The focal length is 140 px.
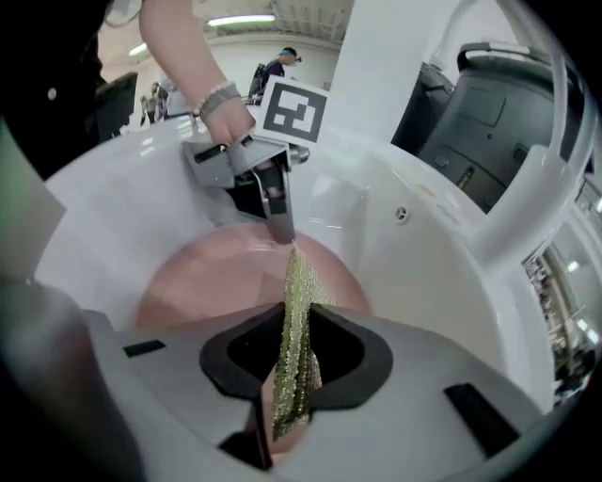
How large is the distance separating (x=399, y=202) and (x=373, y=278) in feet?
0.360

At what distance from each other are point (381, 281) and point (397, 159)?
275 millimetres

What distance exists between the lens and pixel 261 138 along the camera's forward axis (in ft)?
0.367

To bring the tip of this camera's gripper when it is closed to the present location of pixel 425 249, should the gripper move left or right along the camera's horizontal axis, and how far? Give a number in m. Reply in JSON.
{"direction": "right", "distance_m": 0.136}

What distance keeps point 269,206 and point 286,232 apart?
4.5 centimetres

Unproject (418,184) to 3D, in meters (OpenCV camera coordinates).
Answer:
(0.178, -0.075, 0.170)

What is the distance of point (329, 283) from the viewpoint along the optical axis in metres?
0.200

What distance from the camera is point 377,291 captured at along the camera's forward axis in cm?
16.0

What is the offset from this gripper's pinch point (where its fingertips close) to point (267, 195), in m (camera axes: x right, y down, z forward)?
(-0.030, -0.099, 0.052)

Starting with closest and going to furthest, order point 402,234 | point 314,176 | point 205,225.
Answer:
point 402,234 < point 205,225 < point 314,176

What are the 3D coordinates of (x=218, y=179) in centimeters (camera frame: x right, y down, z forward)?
(-9.3, -6.4, 14.4)

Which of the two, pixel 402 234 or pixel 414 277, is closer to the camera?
pixel 414 277

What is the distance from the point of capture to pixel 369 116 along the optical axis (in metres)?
0.362

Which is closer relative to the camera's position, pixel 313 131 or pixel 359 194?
pixel 313 131

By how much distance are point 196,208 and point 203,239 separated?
0.051 m

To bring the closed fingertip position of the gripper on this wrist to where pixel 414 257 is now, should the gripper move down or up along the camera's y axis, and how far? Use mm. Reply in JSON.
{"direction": "up", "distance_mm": 28}

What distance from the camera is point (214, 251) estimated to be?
0.161 metres

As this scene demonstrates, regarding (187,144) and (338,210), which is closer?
(187,144)

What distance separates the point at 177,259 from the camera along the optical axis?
4.94 inches

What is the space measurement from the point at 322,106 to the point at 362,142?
324mm

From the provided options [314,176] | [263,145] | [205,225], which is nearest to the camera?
[263,145]

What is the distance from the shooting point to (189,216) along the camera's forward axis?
6.15 inches

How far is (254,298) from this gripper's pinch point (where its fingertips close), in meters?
0.071

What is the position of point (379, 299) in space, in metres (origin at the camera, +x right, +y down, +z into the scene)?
(0.098, 0.080, 0.152)

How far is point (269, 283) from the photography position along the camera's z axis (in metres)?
0.176

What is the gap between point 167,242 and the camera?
0.124 metres
